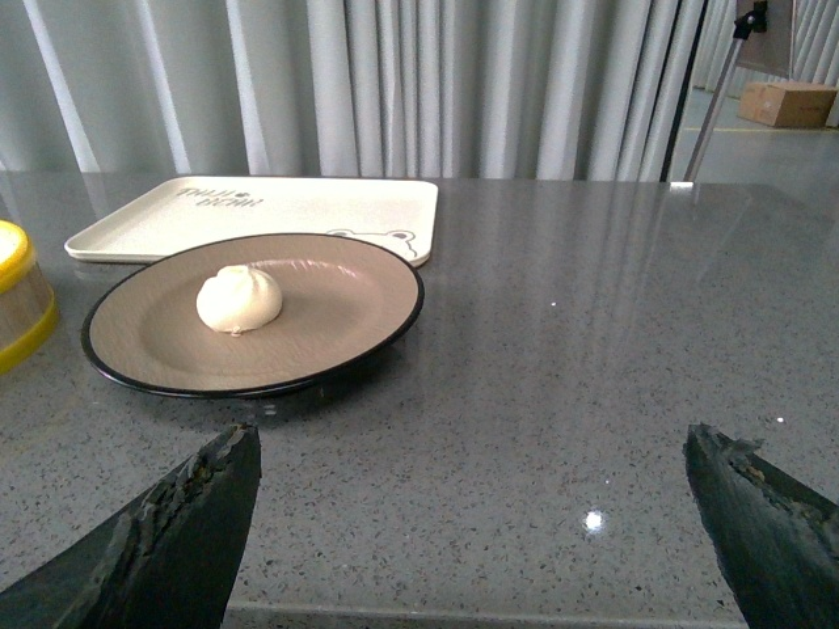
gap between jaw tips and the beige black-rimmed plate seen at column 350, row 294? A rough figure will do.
32 cm
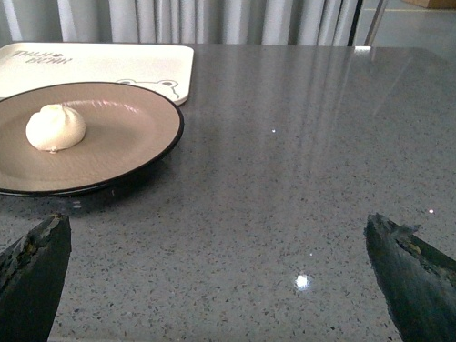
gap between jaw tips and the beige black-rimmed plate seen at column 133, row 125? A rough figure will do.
32 cm
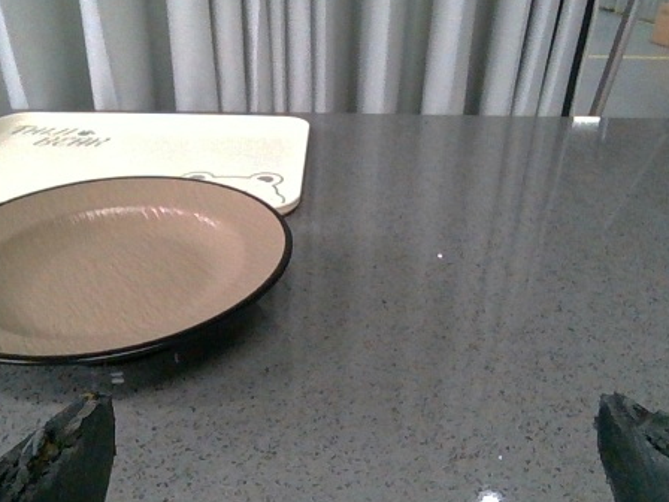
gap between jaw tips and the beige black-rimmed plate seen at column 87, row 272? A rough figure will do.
32 cm
